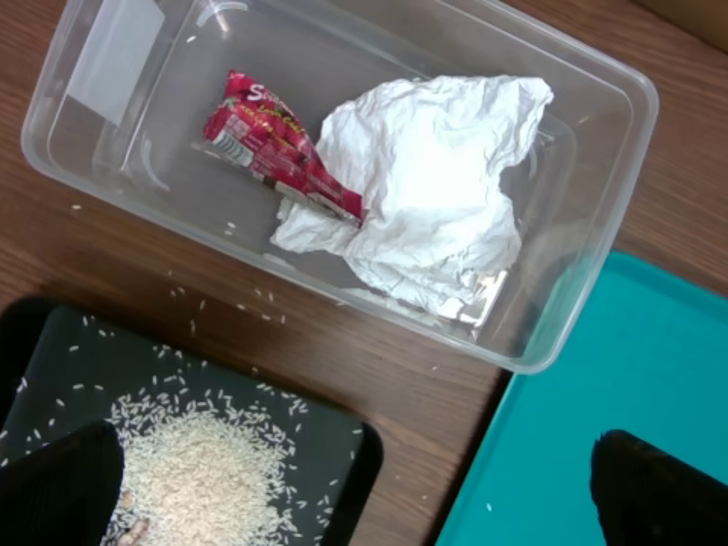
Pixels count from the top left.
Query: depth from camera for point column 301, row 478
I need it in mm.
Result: 371 mm
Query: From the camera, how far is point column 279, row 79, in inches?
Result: 14.2 in
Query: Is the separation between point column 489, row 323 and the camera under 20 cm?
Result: No
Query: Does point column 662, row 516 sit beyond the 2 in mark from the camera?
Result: Yes
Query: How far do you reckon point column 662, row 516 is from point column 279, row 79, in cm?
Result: 35.5 cm
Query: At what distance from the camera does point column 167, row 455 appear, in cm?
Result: 36.2 cm
